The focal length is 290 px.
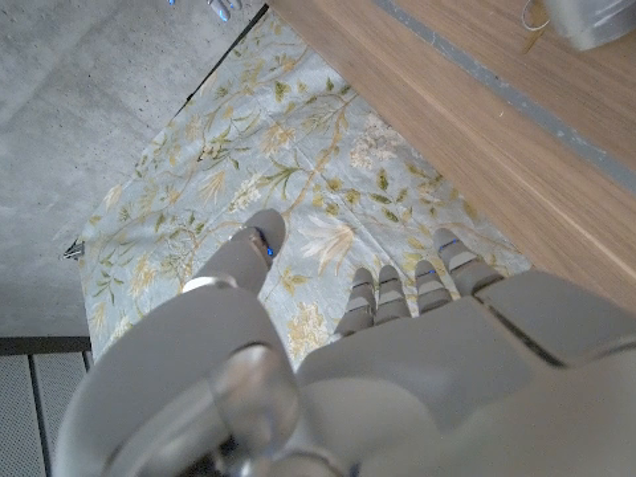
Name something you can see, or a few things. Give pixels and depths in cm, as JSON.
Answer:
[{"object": "foil", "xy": [600, 19], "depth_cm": 11.3}]

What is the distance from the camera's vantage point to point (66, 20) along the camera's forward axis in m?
0.79

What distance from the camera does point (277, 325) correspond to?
0.50 meters

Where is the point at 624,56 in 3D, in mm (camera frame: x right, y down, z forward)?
(175, -95, 153)

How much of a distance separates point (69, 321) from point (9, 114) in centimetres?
93.3

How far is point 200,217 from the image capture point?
717mm

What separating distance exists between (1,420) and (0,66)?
113.2cm

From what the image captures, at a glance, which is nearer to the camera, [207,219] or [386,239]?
[386,239]

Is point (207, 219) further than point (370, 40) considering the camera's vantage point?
Yes

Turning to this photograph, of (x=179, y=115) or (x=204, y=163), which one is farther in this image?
(x=179, y=115)

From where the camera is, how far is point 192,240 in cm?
69.8

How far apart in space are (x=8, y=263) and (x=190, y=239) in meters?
0.88

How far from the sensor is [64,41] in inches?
32.23

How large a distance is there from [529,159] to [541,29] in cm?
12.4

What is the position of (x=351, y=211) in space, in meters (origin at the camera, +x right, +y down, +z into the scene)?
(0.064, -0.045, 0.535)

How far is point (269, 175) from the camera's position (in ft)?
2.16

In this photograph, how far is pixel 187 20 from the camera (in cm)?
90.9

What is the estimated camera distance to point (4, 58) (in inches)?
31.10
